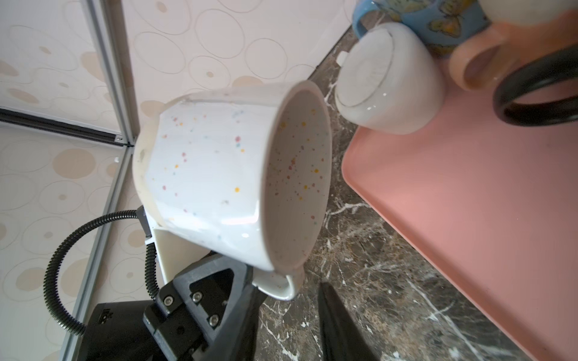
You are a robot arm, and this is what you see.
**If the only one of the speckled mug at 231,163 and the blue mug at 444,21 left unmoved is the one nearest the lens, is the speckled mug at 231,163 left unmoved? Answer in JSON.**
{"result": "yes"}

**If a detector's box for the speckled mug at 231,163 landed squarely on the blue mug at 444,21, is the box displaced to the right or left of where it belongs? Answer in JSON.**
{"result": "right"}

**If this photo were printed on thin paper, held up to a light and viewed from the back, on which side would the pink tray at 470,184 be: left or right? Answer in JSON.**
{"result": "left"}

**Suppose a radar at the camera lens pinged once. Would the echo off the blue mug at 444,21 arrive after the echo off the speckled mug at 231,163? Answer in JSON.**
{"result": "yes"}

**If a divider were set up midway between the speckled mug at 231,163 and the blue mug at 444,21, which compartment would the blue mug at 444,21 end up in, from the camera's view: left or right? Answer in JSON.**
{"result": "right"}

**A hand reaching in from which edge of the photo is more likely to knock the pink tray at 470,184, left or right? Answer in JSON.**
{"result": "right"}

